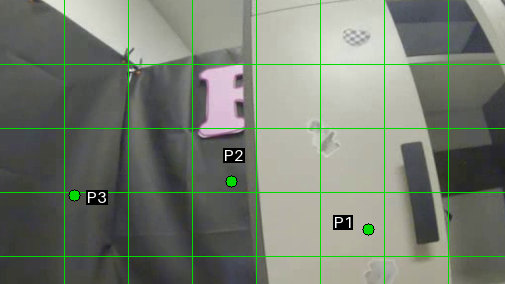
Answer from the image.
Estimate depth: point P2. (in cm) Approximately 110.4 centimeters
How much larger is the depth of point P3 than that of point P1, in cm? Approximately 50.4 centimeters
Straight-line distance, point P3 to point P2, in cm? Approximately 55.1 centimeters
